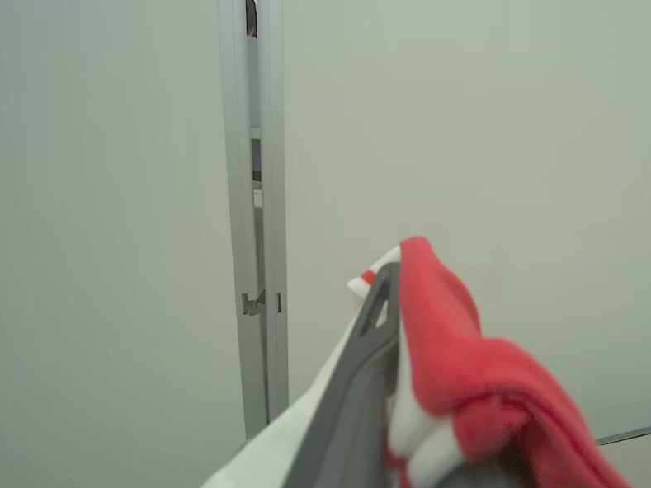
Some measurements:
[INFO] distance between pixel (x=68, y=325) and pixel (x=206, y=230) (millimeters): 241
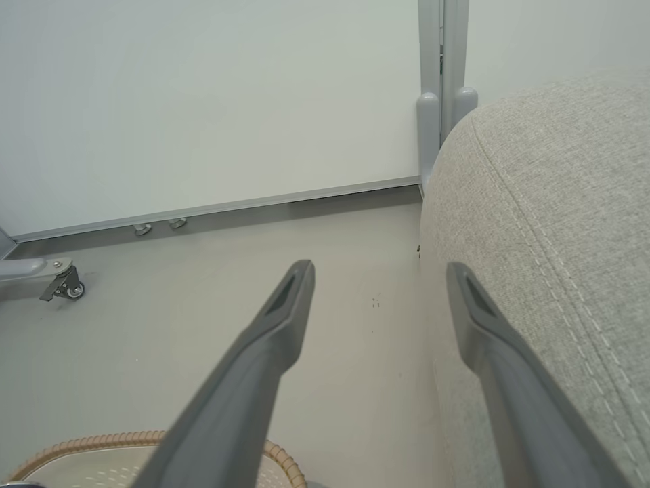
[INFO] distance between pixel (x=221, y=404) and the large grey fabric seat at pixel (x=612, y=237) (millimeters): 154
